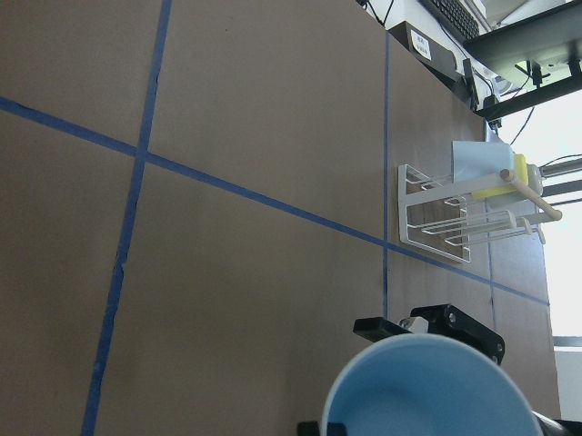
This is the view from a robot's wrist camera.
So how far away from us is the point at <376, 127> in this picture? Use millimetres. Number only.
Answer:
682
How much distance lies between the point at <68, 333> and the point at <275, 250>, point to point? Use millimetres. Number only.
Answer:
228
What's the range from the camera to the point at <435, 34>? Use millimetres. Number only.
Answer:
1170
